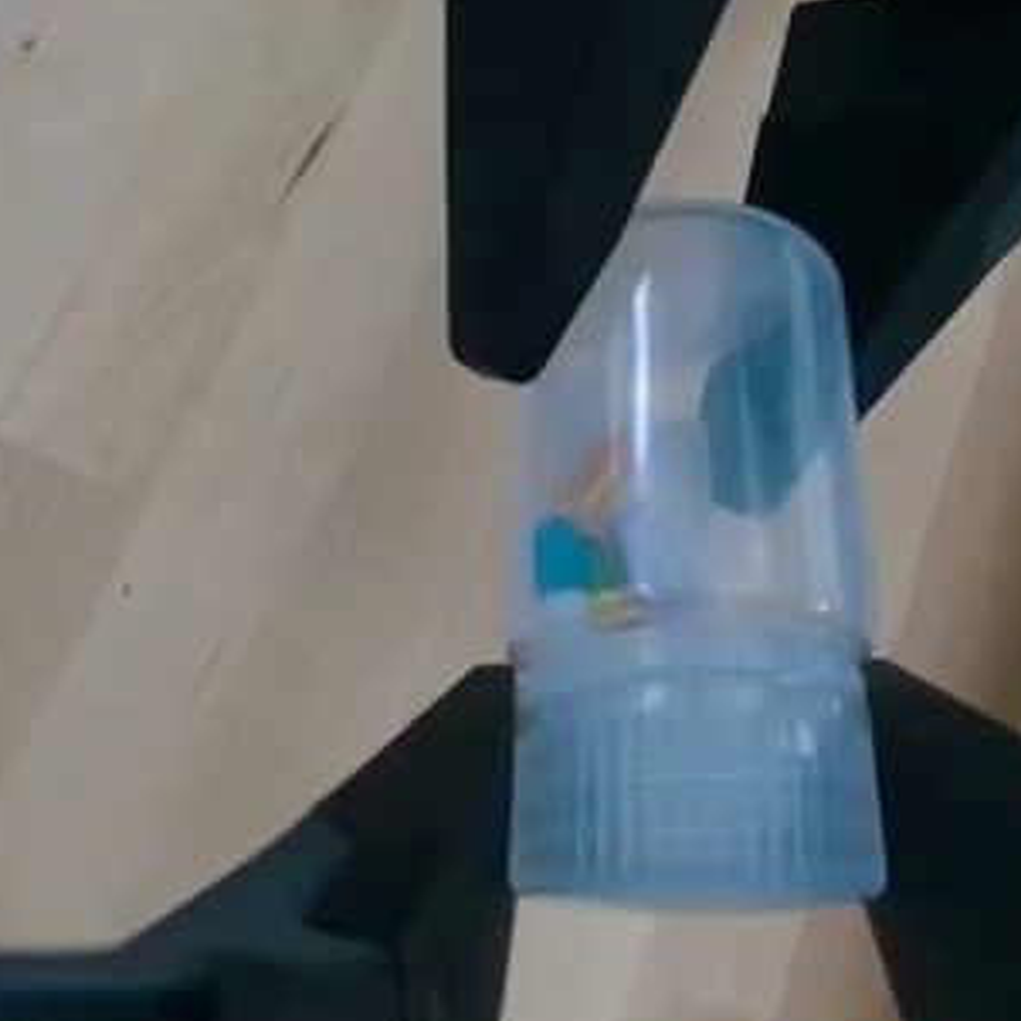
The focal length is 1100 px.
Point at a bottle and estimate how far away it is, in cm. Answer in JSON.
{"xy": [690, 554], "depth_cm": 9.3}
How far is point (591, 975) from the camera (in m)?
0.323
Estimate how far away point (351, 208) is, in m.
0.349
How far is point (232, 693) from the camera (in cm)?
31.4
